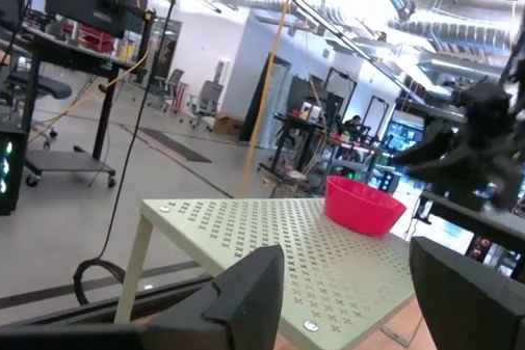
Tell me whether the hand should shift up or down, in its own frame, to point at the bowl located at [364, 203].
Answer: down
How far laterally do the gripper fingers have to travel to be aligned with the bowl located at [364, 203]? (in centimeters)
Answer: 5.4 centimeters to the right
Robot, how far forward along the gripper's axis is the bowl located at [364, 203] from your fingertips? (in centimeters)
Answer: about 29.6 centimeters
